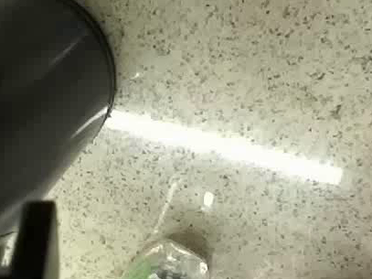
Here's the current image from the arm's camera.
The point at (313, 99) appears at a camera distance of 0.539 meters.
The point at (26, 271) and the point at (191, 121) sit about 0.440 meters from each other.
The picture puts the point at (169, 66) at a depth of 0.543 meters.
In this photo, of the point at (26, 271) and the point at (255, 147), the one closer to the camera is the point at (26, 271).
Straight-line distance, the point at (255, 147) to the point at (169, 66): 0.098 meters.
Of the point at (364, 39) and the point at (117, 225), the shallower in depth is the point at (364, 39).
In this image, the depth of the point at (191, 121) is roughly 0.560 meters.
